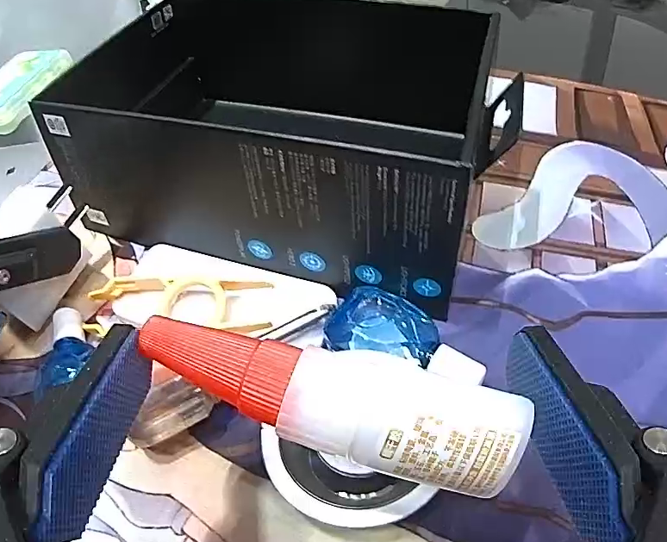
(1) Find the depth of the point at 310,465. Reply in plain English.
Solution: From the viewpoint of this photo, the point at 310,465 is 14.6 centimetres away.
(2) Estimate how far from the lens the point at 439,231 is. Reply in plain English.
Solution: The point at 439,231 sits 16.1 centimetres from the camera.
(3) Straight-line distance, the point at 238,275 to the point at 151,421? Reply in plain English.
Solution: From the point at 238,275 to the point at 151,421 it is 7.2 centimetres.
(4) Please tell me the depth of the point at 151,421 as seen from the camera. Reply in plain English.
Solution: The point at 151,421 is at a depth of 15.5 centimetres.
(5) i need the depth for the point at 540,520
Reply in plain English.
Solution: From where the picture was taken, the point at 540,520 is about 14.4 centimetres away.
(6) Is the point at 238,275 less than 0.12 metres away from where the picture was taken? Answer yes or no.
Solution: no
